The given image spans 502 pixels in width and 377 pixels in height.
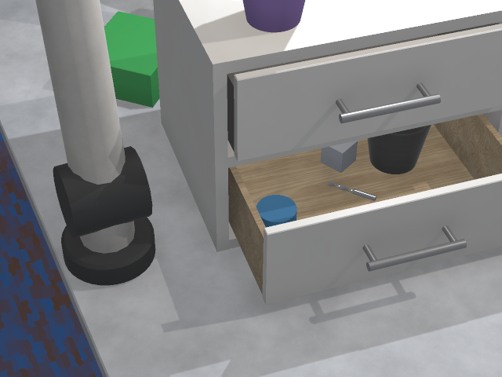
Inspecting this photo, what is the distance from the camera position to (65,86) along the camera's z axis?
1.119m

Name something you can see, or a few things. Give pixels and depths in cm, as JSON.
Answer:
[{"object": "cylinder", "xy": [277, 210], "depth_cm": 128.6}, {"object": "block", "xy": [340, 155], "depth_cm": 136.2}]

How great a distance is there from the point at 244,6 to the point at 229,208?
26.7 cm

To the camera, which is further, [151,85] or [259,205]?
[151,85]

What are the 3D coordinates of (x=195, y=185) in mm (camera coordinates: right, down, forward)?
(-71, -4, 1338)

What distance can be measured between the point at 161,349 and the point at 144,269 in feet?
0.401

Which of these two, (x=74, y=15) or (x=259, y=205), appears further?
(x=259, y=205)

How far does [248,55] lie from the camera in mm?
1118

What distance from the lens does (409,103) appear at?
117.2cm

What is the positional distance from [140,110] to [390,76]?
1.499 ft

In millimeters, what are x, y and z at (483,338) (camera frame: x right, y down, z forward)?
(268, 172, 1193)

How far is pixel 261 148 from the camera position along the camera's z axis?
3.904ft

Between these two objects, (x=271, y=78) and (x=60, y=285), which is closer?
(x=271, y=78)

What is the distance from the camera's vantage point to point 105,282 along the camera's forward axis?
4.075 ft

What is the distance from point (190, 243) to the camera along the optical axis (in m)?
1.305

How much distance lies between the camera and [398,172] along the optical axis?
1.374 meters

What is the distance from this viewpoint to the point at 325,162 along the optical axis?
1.389 m

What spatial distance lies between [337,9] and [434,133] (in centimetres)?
32.5
